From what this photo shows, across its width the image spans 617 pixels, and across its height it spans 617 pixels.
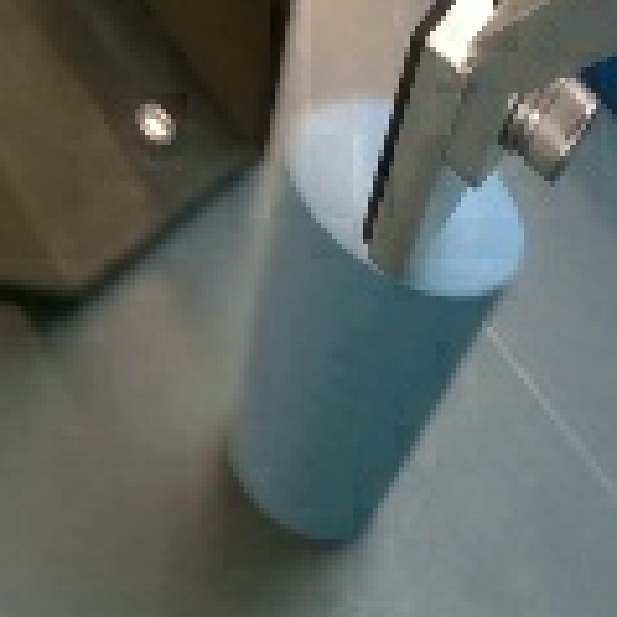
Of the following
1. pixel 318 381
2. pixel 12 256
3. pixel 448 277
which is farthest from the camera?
pixel 12 256

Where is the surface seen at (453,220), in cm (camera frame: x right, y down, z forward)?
(2.5, -1.2, 14.6)

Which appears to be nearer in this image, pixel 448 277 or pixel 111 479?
pixel 448 277

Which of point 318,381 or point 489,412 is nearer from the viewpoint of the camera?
point 318,381

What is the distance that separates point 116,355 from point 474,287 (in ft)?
0.408

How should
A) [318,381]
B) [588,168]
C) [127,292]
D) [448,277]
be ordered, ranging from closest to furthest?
1. [448,277]
2. [318,381]
3. [127,292]
4. [588,168]

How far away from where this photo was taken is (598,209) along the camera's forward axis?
0.939 feet

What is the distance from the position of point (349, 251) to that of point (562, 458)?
0.437 ft

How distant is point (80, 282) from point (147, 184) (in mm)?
34

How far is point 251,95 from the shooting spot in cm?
24.9

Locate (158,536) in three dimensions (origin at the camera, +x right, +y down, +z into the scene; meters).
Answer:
(-0.040, 0.045, 0.218)

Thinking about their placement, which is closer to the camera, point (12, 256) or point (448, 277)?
point (448, 277)

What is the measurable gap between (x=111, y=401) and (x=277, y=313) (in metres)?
0.081

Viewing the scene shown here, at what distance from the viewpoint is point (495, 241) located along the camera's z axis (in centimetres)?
14.6

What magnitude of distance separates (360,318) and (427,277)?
0.014 metres

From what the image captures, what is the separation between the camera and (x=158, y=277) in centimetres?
24.5

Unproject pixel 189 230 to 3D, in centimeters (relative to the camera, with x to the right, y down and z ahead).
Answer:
(-3.8, -1.8, 25.4)

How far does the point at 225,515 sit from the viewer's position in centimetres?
22.4

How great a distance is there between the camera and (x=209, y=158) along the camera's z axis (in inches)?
10.13

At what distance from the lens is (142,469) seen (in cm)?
22.3

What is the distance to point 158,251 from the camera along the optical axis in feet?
0.816

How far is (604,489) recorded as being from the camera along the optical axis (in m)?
0.248

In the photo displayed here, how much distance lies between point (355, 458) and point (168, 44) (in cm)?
13.8
